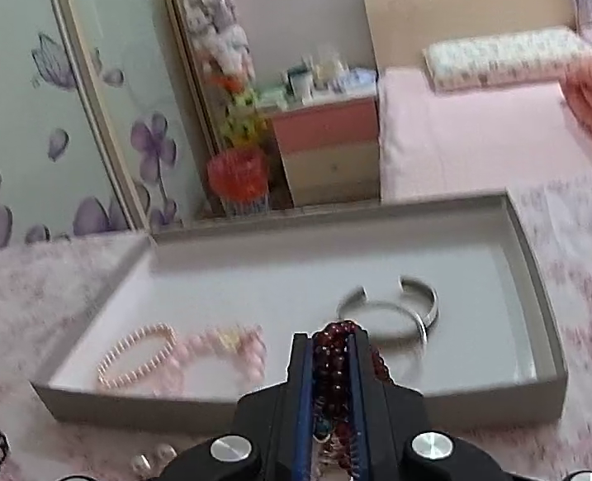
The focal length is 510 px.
[request] So how far is the surface at (137, 226) from the surface at (50, 129) (m)?
[reply] 0.52
[request] From where the camera sits, does the surface at (223, 91) lie nearer than the surface at (262, 361)? Yes or no?
[reply] no
[request] Has the surface at (137, 226) got more than 4 m of space between it and the camera? Yes or no?
[reply] no
[request] i need the depth for the surface at (50, 129)
Report lengths in m.
[reply] 1.41
[request] For this image, determine the depth of the surface at (301, 154). Report lengths in m.
[reply] 2.13
[request] Depth comparison between the surface at (223, 176) and the surface at (94, 408): which is farther?
[reply] surface at (223, 176)
[request] dist the surface at (223, 176) to the surface at (94, 408) (m)?
[reply] 1.89
